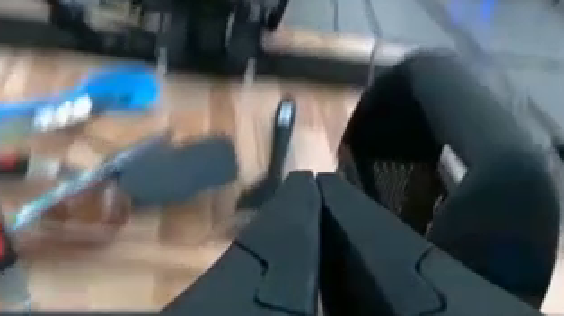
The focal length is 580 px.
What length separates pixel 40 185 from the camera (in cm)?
48.5

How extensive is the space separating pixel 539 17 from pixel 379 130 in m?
4.549

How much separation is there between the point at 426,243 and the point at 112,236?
16.39 inches

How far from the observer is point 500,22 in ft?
13.123

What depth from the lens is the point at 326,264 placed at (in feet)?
0.294

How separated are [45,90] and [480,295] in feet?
2.039

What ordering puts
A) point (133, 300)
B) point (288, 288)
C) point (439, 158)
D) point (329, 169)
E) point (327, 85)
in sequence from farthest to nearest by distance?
point (327, 85) > point (329, 169) > point (133, 300) > point (439, 158) > point (288, 288)

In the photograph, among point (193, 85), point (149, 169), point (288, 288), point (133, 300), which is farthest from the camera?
point (193, 85)

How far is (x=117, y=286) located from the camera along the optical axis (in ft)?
1.400

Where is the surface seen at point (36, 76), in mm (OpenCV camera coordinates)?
(-273, -91, 634)

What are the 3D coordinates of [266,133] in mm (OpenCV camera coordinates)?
(-17, -27, 634)

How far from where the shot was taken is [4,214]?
0.454 m

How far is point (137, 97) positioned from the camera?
612 mm

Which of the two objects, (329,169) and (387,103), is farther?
(329,169)

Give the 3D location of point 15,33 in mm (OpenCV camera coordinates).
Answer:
(-323, -150, 681)

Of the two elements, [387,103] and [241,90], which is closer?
[387,103]

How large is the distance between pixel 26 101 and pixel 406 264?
592 mm

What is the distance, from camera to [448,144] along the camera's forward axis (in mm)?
216

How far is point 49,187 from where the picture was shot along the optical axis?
19.04 inches

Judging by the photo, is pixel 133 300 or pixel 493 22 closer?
pixel 133 300

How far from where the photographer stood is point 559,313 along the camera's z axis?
0.499m

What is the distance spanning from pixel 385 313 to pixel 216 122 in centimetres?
57.4

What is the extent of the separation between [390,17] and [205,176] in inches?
130.38
